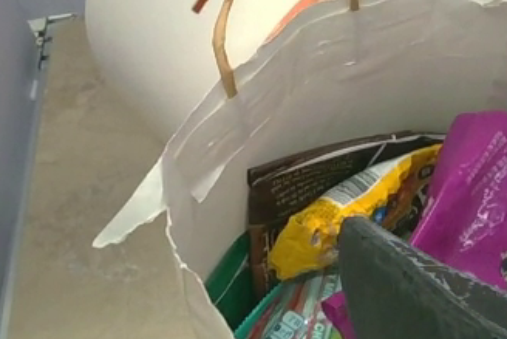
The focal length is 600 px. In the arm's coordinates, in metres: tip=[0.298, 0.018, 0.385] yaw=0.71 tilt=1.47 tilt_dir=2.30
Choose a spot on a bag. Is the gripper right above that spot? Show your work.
Bag: at (425, 47)
Where the gripper would land: (209, 321)
Error right in the picture ≈ 0.108 m
Error up in the picture ≈ 0.144 m
Picture right, in the arm's axes = (cos(yaw), sin(yaw)) = (cos(0.71), sin(0.71)) = (0.758, 0.652)
Picture up, in the arm's axes = (-sin(yaw), cos(yaw)) = (-0.652, 0.758)
Move = error right · picture right + error up · picture up = 0.108 · (0.758, 0.652) + 0.144 · (-0.652, 0.758) = (-0.012, 0.180) m
New position = tip + move = (0.298, 0.018) + (-0.012, 0.180) = (0.286, 0.198) m
Length of the move = √((-0.012)² + 0.180²) = 0.180 m
Lined up (within 0.02 m)? 0.180 ≥ 0.02, so no
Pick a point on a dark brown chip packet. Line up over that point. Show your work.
Dark brown chip packet: at (285, 184)
Where the gripper would land: (209, 321)
Error right in the picture ≈ 0.028 m
Error up in the picture ≈ 0.099 m
Picture right, in the arm's axes = (cos(yaw), sin(yaw)) = (cos(0.71), sin(0.71)) = (0.758, 0.652)
Picture up, in the arm's axes = (-sin(yaw), cos(yaw)) = (-0.652, 0.758)
Move = error right · picture right + error up · picture up = 0.028 · (0.758, 0.652) + 0.099 · (-0.652, 0.758) = (-0.043, 0.093) m
New position = tip + move = (0.298, 0.018) + (-0.043, 0.093) = (0.255, 0.111) m
Length of the move = √((-0.043)² + 0.093²) = 0.102 m
Lined up before moving (within 0.02 m)? 0.102 ≥ 0.02, so no
